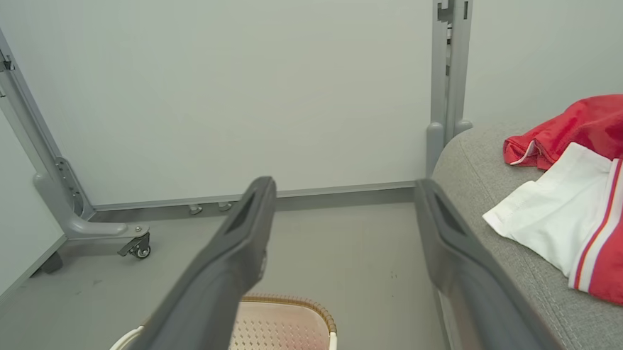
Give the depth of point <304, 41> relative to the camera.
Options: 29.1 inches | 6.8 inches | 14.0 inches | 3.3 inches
29.1 inches
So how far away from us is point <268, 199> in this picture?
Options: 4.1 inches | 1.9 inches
4.1 inches
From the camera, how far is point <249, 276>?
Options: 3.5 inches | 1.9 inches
3.5 inches
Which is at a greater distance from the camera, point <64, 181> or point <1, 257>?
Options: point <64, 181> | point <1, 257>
point <64, 181>
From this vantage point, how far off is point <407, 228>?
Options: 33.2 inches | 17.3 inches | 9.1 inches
33.2 inches
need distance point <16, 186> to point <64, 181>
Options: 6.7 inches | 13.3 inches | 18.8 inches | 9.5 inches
6.7 inches
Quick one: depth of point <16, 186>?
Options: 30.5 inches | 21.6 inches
30.5 inches
